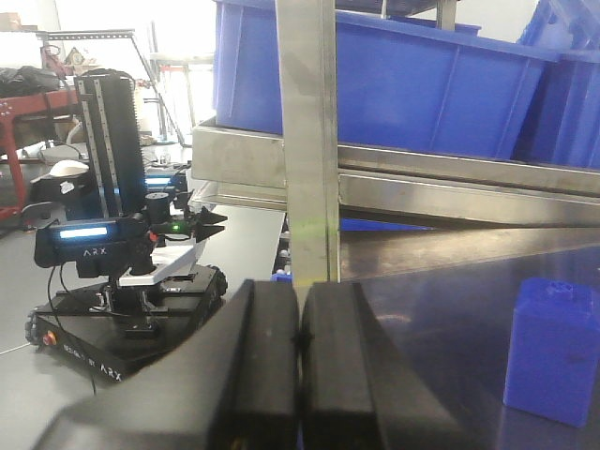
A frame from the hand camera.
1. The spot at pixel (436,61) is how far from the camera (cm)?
61.6 cm.
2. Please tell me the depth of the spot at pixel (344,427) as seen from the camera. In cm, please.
7.0 cm.
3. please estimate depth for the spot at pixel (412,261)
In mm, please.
485 mm.
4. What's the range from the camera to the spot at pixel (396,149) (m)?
0.601 m.
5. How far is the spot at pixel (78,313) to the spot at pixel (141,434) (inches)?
62.8 in.
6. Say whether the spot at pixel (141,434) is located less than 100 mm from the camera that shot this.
Yes.
